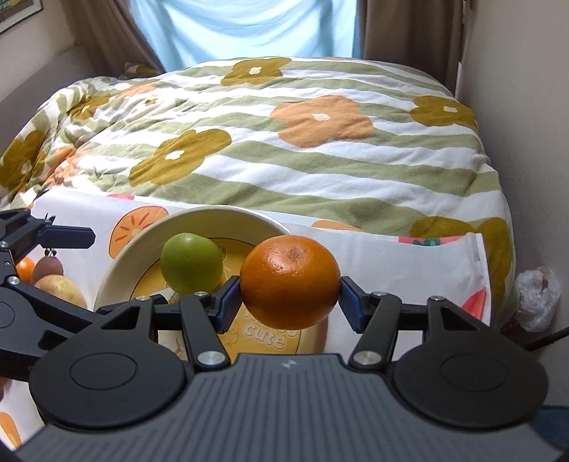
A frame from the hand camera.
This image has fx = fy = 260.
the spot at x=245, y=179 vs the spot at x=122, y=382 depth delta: 51.6 centimetres.
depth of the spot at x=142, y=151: 71.3 centimetres.
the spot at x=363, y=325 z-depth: 9.3 centimetres.
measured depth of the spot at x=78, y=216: 30.2 centimetres.
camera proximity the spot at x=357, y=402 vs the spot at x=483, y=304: The spot at x=357, y=402.
